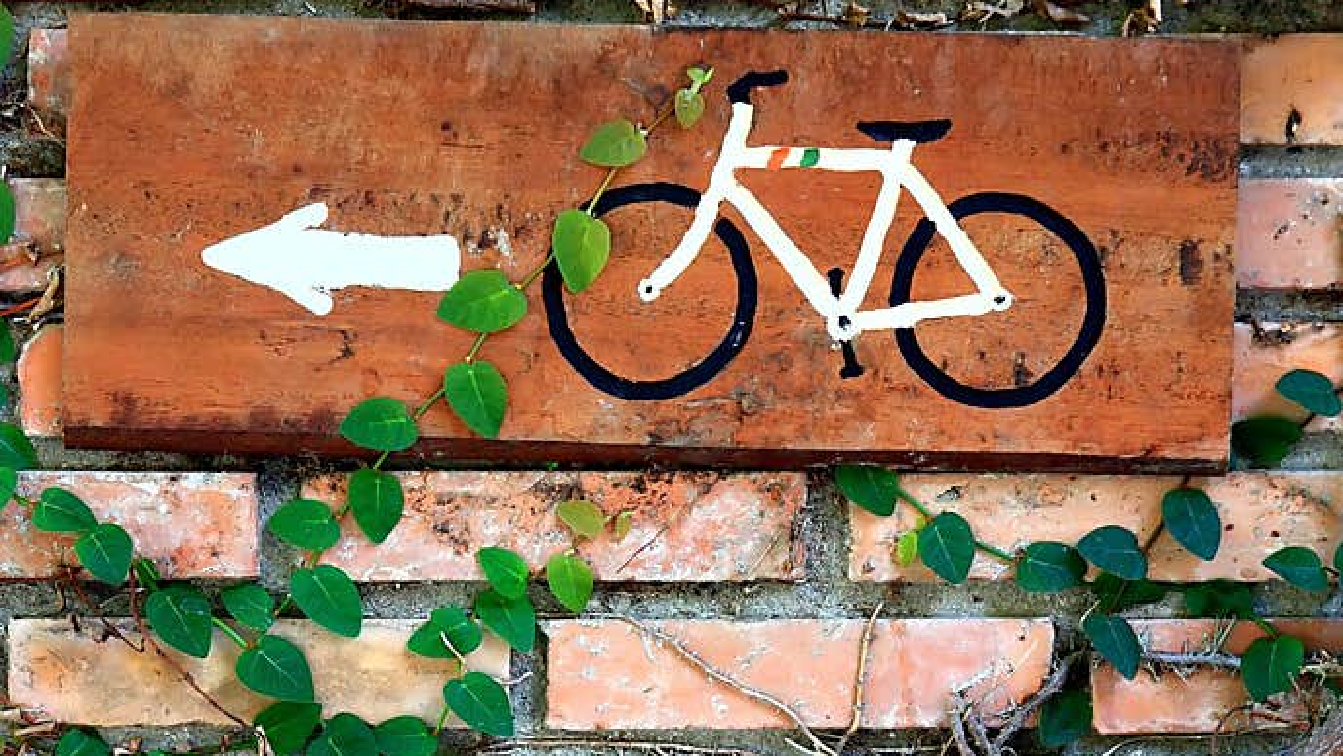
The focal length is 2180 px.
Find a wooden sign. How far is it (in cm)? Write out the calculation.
Location: (717, 260)
Opposite edges: (73, 221), (1224, 260)
Apparent size = sqrt((1224 - 73)^2 + (260 - 221)^2) = 1152 px
Actual size ≈ 46.3 cm
Distance = focal length * actual size / apparent size = 2180 * 46.3 / 1152 = 87.6 cm
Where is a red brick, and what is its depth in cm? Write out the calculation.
Location: (785, 672)
Opposite edges: (551, 680), (1047, 661)
Apparent size = sqrt((1047 - 551)^2 + (680 - 661)^2) = 496 px
Actual size ≈ 20.8 cm
Distance = focal length * actual size / apparent size = 2180 * 20.8 / 496 = 91.4 cm
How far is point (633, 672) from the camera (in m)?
0.91
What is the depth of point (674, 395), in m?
0.88
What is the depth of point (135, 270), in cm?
86.6
